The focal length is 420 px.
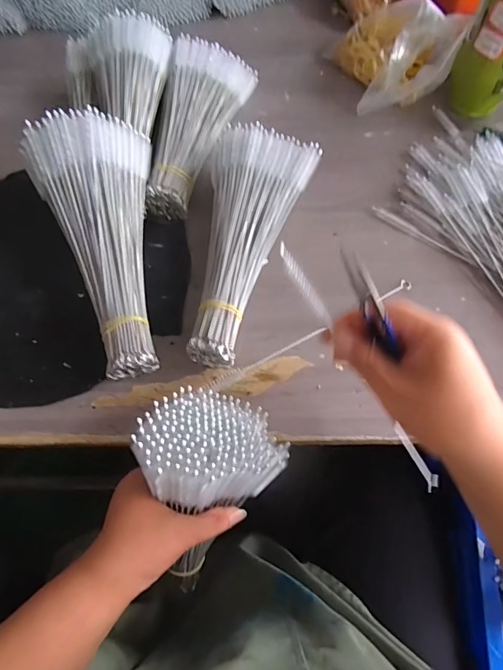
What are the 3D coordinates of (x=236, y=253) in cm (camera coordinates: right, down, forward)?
(-1.4, -7.7, 39.4)

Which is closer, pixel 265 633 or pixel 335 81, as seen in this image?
pixel 265 633

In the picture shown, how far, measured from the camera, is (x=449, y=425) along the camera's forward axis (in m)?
0.235

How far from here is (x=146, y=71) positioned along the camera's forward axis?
48.7cm

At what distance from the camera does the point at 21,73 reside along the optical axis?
2.007 ft

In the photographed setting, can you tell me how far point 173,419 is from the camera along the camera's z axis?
0.998ft

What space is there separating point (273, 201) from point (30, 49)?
0.534 metres

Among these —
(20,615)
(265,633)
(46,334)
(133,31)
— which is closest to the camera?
(20,615)

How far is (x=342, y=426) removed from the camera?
35.8 cm

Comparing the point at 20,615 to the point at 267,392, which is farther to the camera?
the point at 267,392

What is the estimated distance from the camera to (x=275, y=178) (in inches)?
16.75

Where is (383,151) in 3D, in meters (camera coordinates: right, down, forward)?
(0.161, -0.225, 0.511)

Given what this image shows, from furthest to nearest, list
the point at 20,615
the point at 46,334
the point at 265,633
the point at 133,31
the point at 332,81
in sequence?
the point at 332,81 > the point at 133,31 > the point at 46,334 > the point at 265,633 > the point at 20,615

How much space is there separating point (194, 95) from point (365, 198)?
0.806 ft

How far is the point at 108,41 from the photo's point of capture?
1.597 ft

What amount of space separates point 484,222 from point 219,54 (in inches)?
15.19

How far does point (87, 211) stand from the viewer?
384 millimetres

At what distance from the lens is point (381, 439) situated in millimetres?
357

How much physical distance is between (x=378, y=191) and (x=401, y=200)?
0.029 meters

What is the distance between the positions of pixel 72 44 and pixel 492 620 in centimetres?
78.3

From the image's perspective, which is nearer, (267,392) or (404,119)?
(267,392)

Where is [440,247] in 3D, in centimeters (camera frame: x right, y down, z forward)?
(19.8, -9.2, 43.7)

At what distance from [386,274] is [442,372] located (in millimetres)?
212
